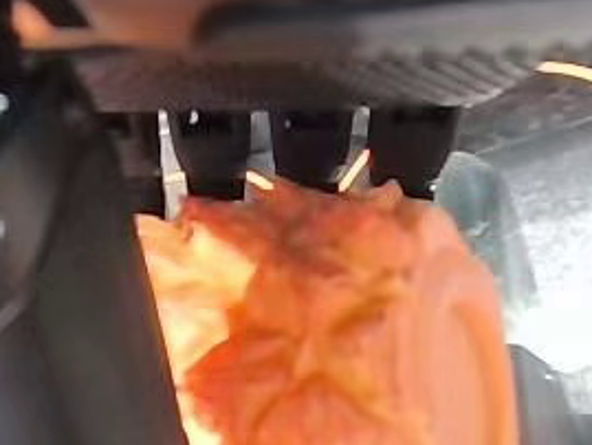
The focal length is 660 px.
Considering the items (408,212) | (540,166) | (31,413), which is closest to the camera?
(31,413)

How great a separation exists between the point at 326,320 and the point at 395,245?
0.053ft

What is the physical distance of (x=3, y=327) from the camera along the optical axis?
4.4 cm

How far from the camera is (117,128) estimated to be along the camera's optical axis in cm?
10.9

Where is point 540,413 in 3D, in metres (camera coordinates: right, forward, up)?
(0.058, 0.160, -0.046)

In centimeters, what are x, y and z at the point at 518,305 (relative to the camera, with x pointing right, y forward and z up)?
(5.8, 18.0, -2.2)

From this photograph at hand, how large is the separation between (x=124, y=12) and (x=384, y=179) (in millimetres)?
77

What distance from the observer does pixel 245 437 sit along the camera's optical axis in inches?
3.61

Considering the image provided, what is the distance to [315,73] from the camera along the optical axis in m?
0.075

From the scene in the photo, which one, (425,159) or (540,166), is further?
(540,166)

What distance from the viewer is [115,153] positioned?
58 mm

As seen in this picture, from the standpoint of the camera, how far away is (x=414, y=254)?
103 mm

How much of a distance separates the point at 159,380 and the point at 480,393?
0.229ft

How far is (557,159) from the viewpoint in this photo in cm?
20.2

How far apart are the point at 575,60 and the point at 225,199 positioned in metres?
0.144

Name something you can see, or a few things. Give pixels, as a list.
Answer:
- orange pineapple (348, 406)

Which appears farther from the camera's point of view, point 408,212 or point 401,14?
point 408,212

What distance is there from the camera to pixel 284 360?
97 millimetres
